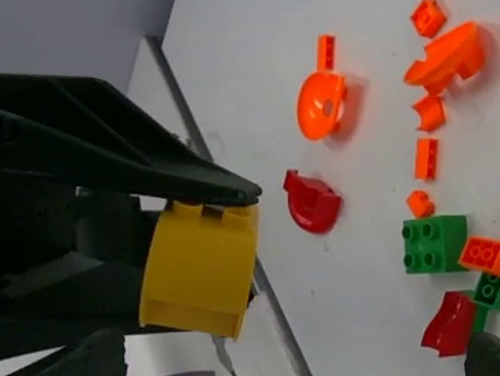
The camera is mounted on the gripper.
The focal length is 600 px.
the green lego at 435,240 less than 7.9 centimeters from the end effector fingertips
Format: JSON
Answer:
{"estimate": false}
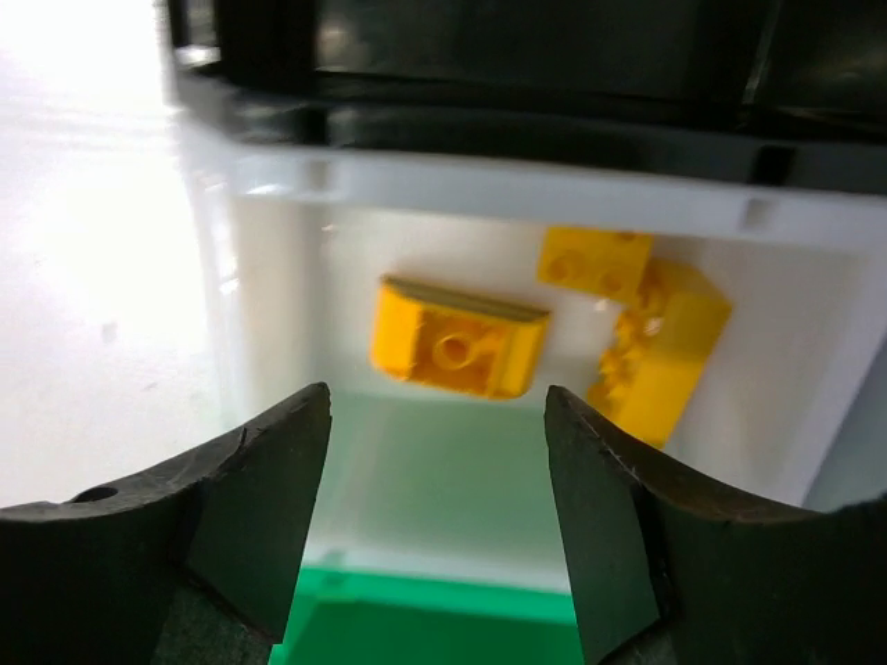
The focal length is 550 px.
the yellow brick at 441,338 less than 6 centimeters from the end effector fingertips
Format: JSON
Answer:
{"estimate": true}
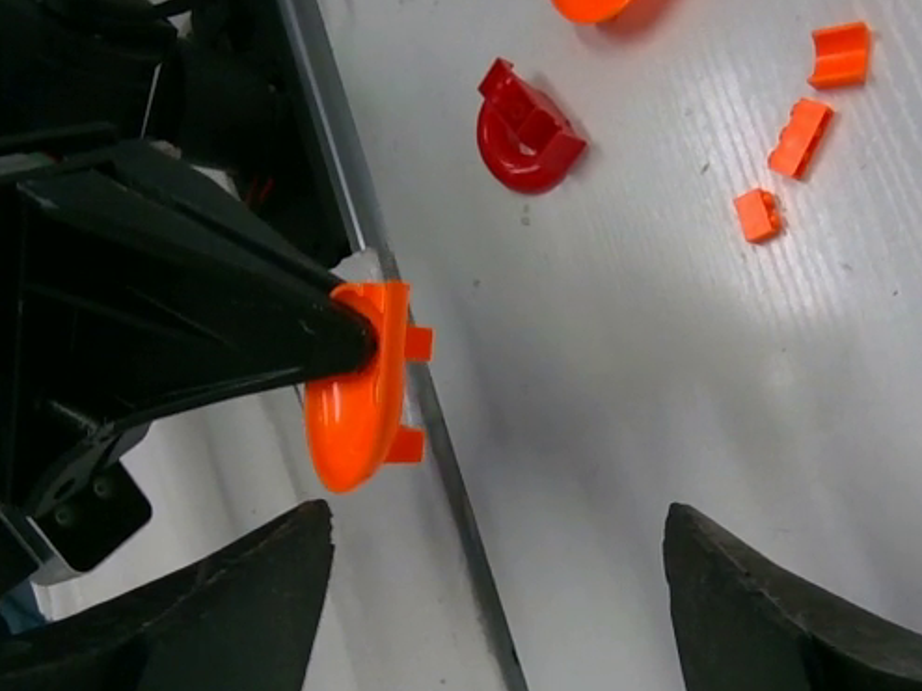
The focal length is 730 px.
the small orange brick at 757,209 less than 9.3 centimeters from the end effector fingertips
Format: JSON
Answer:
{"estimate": false}
